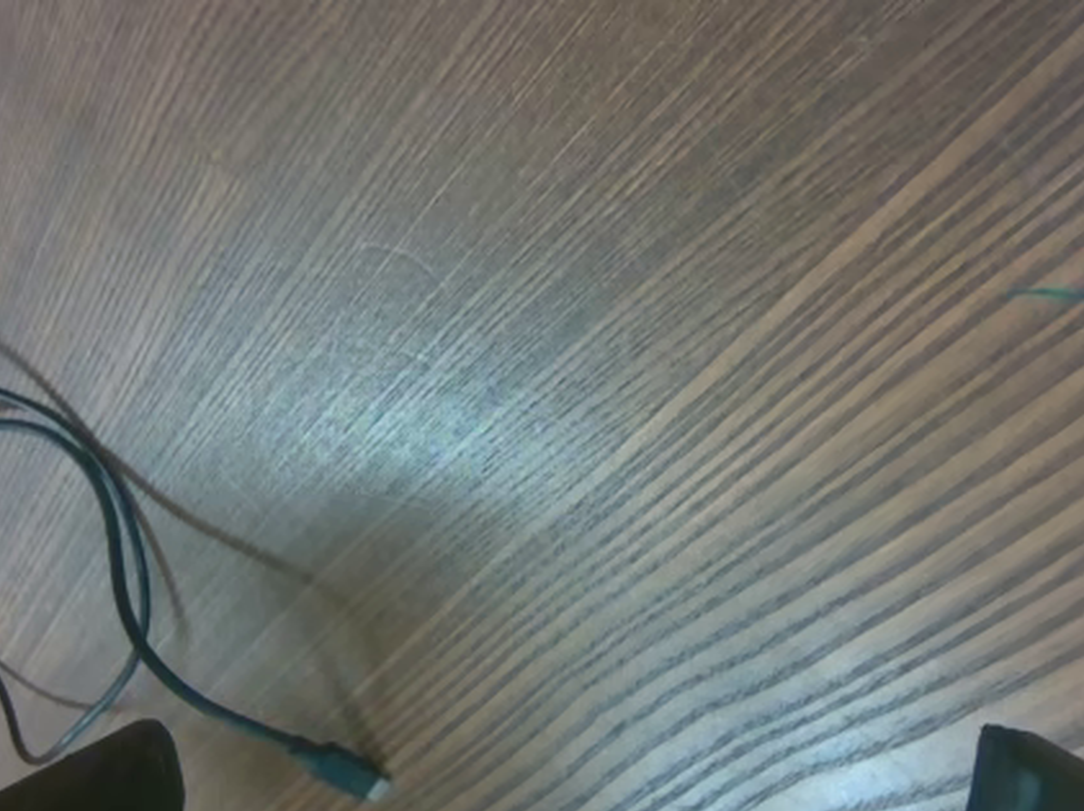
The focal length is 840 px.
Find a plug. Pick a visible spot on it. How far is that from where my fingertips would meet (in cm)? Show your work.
Where the fingertips would meet: pixel (584, 767), depth ≈ 9.5 cm
Plug: pixel (333, 763), depth ≈ 29.4 cm
Forward = object depth - fingertip depth = 29.4 - 9.5 = 19.9 cm
Right of the fingertips ≈ -8.9 cm
Down from the fingertips ≈ 7.2 cm
Distance = √(forward² + right² + down²) = √(19.9² + (-8.9)² + 7.2²) = 23.0 cm
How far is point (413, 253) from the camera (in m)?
0.214
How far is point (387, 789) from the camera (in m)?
0.291
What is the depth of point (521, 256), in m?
0.203
